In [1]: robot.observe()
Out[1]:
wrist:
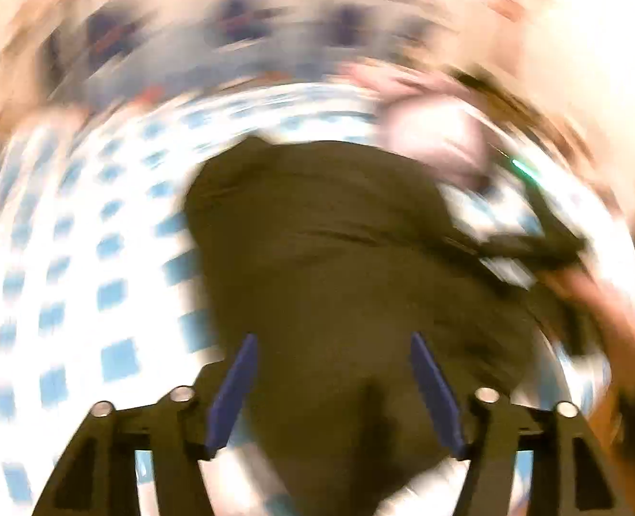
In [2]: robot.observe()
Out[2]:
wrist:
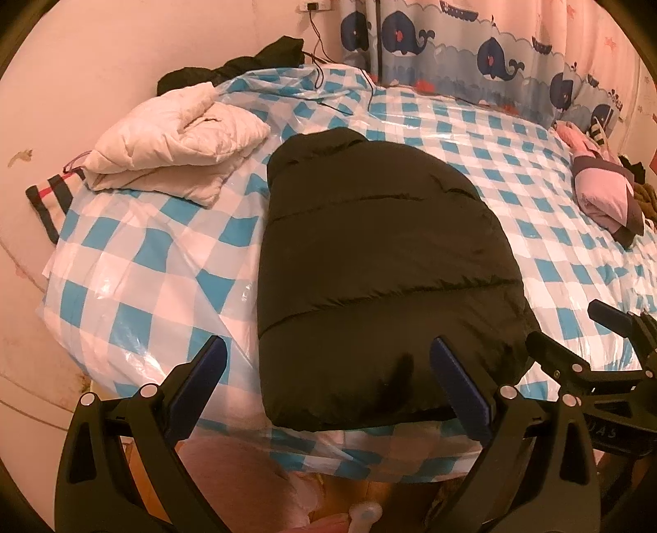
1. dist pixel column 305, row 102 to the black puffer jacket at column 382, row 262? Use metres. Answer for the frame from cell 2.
0.670 metres
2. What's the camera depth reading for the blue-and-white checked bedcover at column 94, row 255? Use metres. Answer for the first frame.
0.410 metres
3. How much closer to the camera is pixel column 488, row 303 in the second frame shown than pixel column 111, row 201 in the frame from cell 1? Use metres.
0.337 metres
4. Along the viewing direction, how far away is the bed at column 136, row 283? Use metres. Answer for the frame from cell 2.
0.269 metres
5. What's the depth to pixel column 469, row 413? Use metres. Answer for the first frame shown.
0.066 metres
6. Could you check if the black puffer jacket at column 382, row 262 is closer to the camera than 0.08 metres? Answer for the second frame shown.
no
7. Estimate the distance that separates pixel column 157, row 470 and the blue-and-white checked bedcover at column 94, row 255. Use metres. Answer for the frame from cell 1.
0.514 metres
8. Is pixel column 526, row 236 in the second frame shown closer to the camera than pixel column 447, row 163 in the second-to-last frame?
yes
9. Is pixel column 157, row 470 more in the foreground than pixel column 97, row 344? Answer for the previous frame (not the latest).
yes
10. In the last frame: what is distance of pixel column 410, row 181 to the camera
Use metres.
0.252 metres
